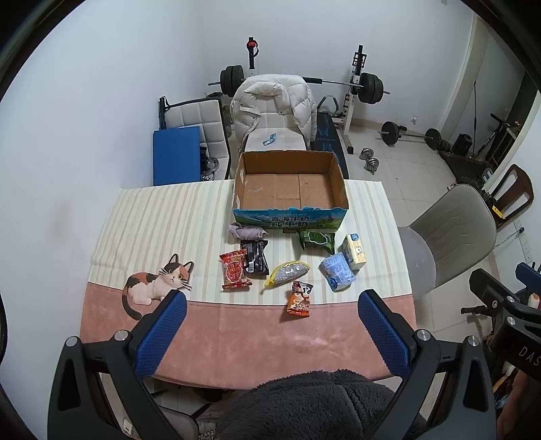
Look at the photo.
the surface at 150,151 depth from viewpoint	1028 mm
far object the surface at 378,224 vs the surface at 436,174	The surface at 436,174
distance from camera to the surface at 201,122	1068 mm
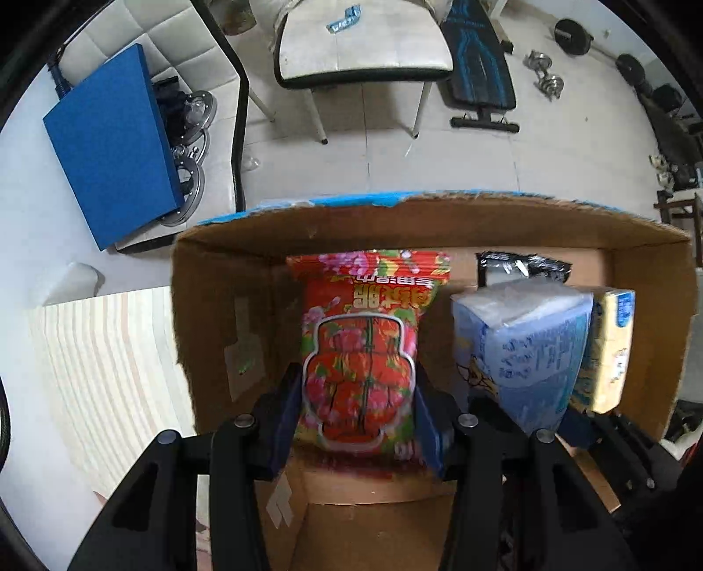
the surface at 346,311 depth from viewpoint	113 mm
far object the surface at 516,139 vs the surface at 178,317	The surface at 516,139
distance from camera to the surface at 366,215	90 mm
